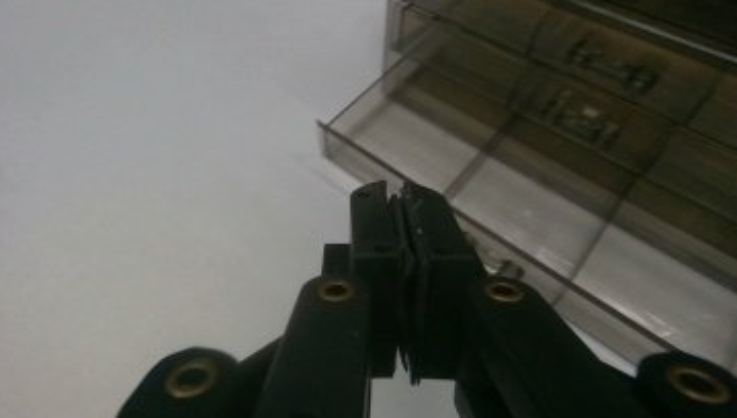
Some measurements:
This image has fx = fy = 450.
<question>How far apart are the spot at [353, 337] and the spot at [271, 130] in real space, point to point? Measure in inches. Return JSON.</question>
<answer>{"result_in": 9.3}</answer>
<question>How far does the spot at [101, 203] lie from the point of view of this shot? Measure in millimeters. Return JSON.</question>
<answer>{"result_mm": 248}</answer>
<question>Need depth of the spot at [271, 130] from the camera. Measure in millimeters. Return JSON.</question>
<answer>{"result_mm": 280}</answer>
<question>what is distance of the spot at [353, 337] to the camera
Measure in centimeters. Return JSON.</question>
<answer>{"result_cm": 6.1}</answer>
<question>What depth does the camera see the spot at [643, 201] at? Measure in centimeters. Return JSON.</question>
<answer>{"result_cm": 23.4}</answer>
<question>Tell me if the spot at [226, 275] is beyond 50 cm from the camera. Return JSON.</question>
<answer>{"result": false}</answer>
